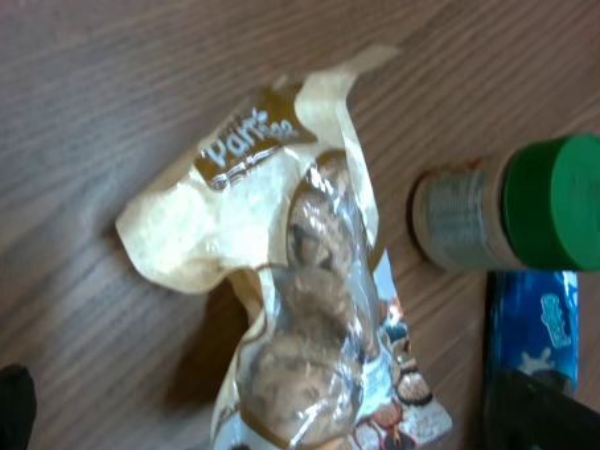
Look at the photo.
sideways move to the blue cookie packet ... Right: 17.4 cm.
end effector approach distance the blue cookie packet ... 13.7 cm.
